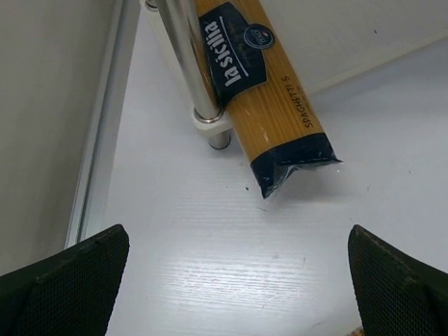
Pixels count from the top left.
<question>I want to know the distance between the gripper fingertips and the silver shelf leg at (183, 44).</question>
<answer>7.0 in</answer>
